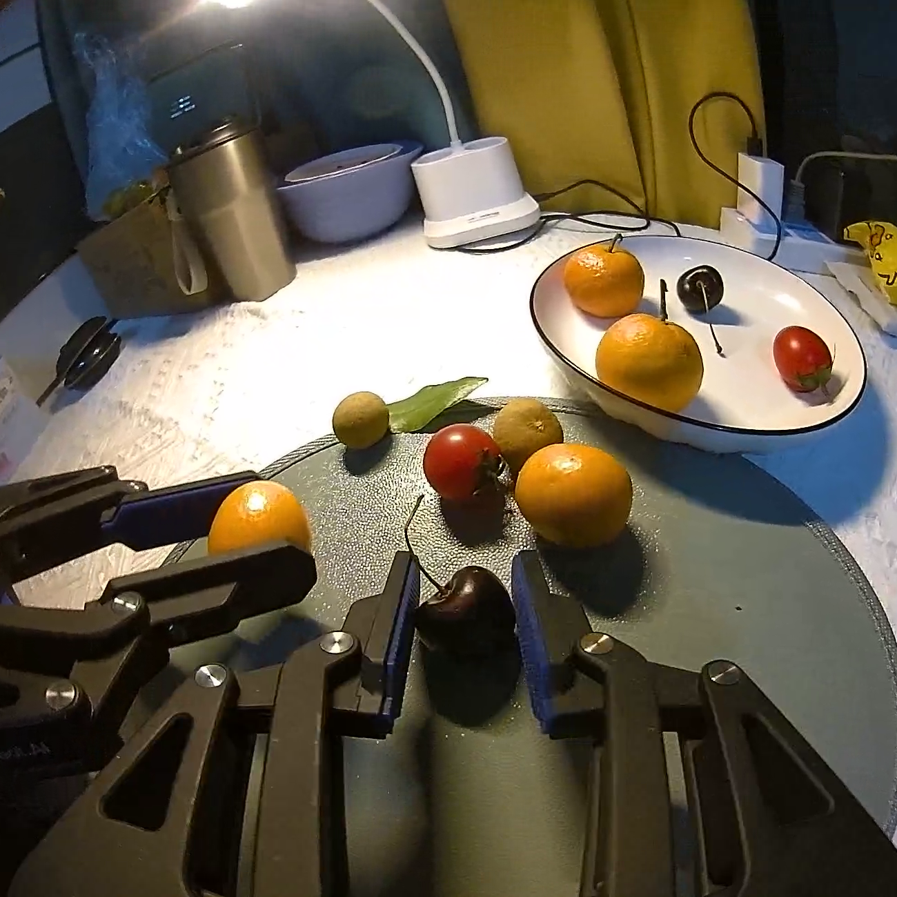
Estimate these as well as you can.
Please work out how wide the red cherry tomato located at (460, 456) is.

approximately 2.6 centimetres

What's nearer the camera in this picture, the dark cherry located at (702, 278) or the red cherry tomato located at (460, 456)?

the red cherry tomato

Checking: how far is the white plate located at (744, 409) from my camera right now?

approximately 15.8 centimetres

